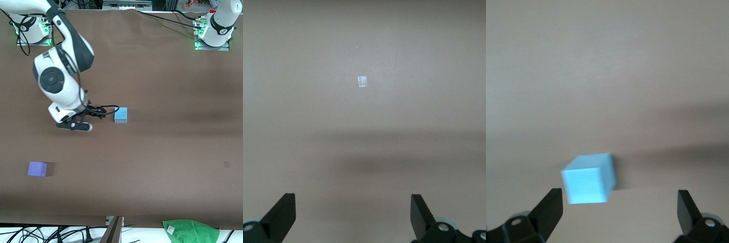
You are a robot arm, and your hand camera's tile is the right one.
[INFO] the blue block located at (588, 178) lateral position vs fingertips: 5.6 cm to the left
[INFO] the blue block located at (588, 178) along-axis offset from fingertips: 12.3 cm
